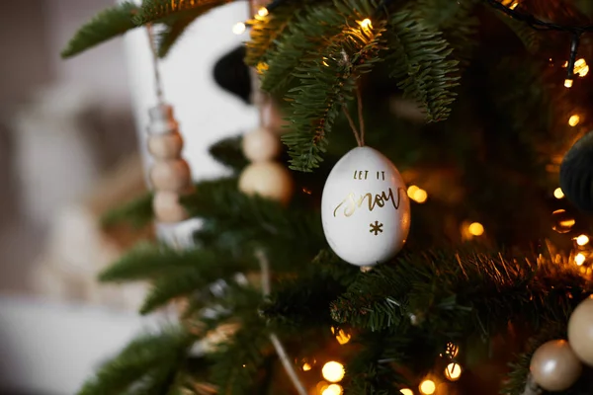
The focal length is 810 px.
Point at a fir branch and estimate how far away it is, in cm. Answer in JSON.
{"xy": [328, 92], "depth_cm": 39.0}
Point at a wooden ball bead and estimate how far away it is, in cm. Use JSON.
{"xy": [267, 181], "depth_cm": 50.8}
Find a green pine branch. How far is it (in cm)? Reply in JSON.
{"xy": [422, 65], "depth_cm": 40.1}
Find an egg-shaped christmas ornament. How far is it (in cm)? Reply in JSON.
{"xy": [365, 207], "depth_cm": 40.8}
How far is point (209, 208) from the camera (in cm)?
52.3
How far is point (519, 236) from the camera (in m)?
0.528
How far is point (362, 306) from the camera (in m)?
0.392
